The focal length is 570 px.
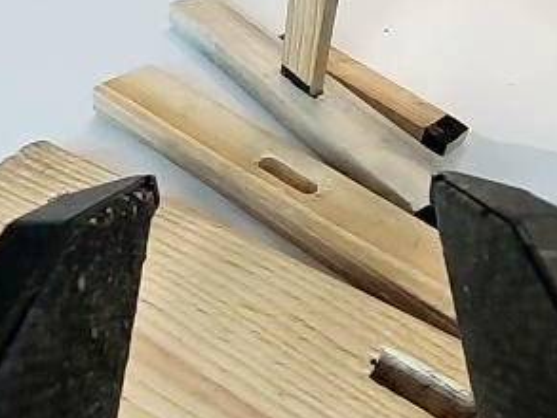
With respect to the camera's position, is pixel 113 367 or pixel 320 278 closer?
pixel 113 367

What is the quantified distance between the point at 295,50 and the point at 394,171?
0.08 meters

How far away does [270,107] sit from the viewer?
0.31 meters

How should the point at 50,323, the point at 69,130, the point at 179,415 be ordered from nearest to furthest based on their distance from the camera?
the point at 50,323 < the point at 179,415 < the point at 69,130

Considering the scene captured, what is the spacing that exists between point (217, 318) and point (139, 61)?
18.6 cm

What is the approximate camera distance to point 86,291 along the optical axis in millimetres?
74

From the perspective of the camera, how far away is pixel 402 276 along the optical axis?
0.23 metres

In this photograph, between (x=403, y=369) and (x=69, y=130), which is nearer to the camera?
(x=403, y=369)

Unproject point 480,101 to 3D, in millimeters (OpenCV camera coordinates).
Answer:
(124, -67, 350)

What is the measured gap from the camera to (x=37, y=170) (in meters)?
0.23

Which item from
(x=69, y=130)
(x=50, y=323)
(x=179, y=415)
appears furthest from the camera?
(x=69, y=130)

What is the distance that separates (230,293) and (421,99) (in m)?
0.17

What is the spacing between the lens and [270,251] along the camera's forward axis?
0.23 metres

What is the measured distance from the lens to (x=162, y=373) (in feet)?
0.63

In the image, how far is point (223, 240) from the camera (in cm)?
23.4

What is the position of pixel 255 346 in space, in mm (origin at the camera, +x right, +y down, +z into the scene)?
(-8, 47, 203)

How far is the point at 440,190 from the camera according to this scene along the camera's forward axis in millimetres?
96

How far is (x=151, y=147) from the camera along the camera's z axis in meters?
0.28

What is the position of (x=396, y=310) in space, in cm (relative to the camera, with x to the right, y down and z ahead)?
(4.4, 3.8, 22.0)

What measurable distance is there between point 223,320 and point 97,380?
0.13 m

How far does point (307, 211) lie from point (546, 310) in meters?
0.19

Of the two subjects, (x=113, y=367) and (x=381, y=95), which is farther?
(x=381, y=95)

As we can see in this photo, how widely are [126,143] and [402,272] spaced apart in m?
0.15
